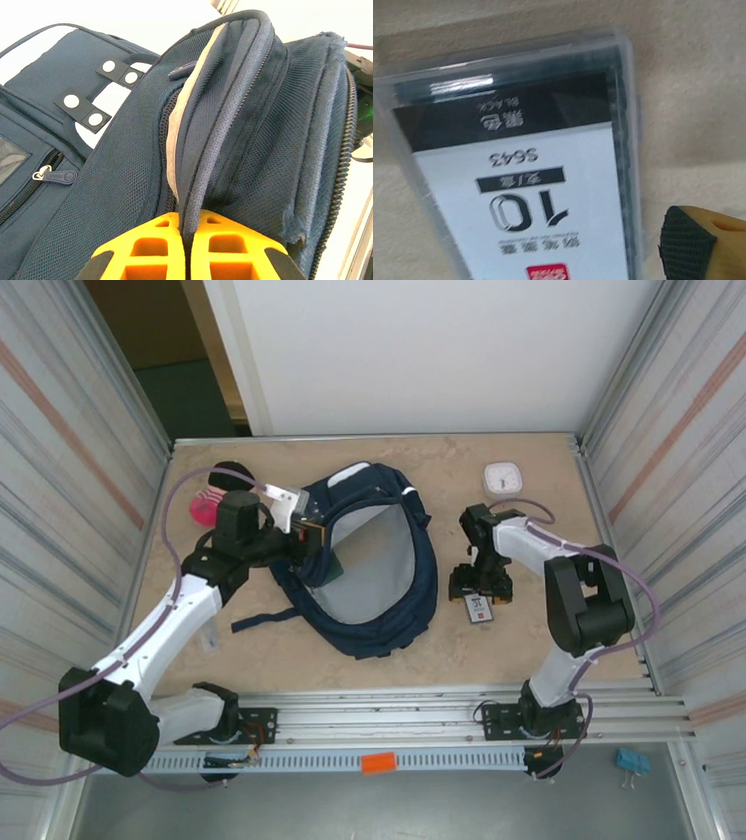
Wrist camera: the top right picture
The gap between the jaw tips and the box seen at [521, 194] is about 0.7 centimeters.
